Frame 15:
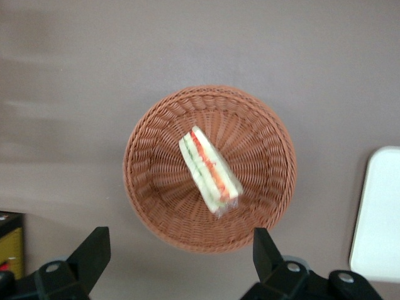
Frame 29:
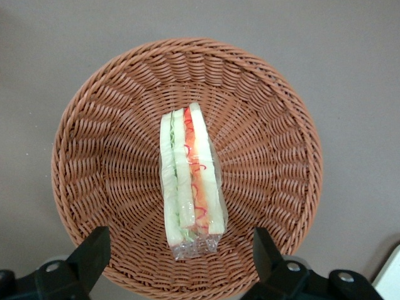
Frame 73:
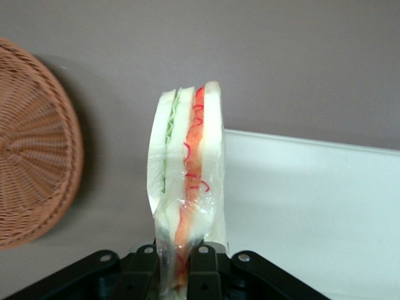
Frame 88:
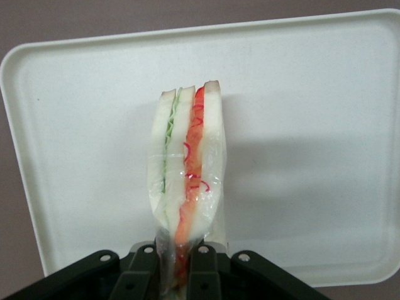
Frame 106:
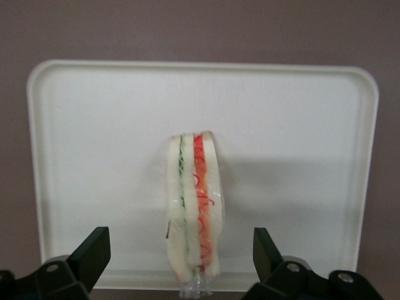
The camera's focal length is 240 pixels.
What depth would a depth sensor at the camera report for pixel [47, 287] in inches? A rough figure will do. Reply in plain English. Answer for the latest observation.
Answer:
It's roughly 4 in from the lens.
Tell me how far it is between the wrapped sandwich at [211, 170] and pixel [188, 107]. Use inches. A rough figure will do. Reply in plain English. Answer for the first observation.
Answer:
roughly 5 in
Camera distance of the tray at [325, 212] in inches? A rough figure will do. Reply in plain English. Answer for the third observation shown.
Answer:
It's roughly 15 in from the lens.
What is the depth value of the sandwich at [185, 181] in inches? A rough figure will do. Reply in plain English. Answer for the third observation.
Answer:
6 in or so.
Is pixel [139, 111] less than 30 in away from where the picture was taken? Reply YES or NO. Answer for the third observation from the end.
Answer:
YES
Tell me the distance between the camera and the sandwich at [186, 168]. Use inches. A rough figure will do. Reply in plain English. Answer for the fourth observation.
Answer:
That's 6 in.
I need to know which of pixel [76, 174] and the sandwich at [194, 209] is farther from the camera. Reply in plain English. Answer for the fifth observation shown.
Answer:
That would be pixel [76, 174].
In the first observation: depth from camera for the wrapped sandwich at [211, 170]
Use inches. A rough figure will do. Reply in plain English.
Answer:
I'd estimate 14 in.
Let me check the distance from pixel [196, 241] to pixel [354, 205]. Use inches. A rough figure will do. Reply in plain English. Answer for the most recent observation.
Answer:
They're about 8 in apart.
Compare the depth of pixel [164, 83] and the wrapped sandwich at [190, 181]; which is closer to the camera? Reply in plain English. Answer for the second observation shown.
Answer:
Looks like the wrapped sandwich at [190, 181].
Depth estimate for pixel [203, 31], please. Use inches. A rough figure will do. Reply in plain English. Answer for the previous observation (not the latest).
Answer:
About 9 in.
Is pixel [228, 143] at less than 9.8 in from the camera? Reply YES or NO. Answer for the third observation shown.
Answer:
NO
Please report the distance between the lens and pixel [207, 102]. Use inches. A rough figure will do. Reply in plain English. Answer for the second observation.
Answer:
11 in or so.
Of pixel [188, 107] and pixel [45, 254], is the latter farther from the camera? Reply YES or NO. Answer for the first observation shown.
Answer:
YES
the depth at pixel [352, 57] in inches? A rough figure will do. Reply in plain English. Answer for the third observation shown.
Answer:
Depth: 14 in.
